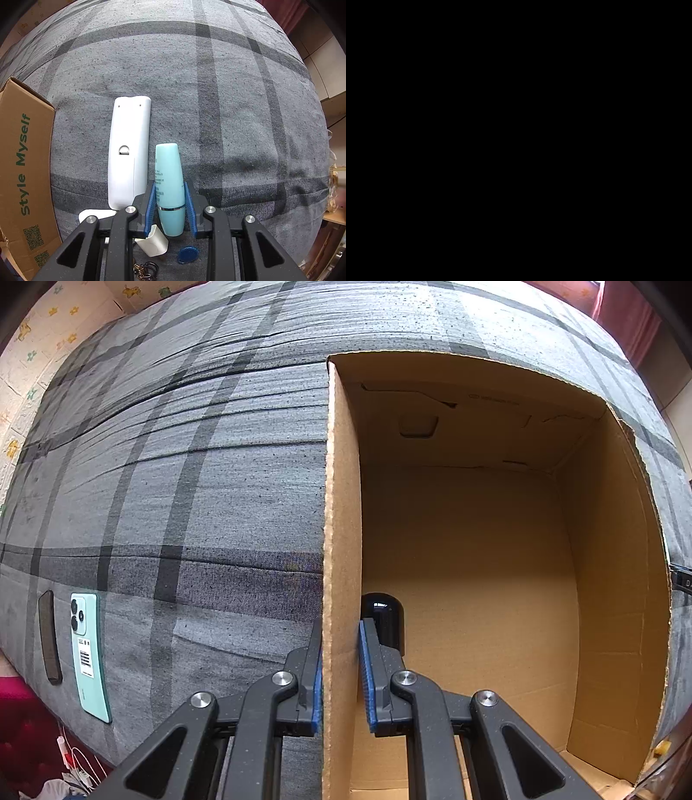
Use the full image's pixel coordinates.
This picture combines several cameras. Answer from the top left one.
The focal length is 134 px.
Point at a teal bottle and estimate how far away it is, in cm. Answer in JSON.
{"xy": [170, 173], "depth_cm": 10.5}
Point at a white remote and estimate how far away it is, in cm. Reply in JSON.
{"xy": [129, 151], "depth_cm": 13.3}
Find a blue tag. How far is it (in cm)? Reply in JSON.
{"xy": [185, 255], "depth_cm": 12.7}
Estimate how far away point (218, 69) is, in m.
0.158
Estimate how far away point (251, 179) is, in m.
0.141
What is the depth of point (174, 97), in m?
0.151
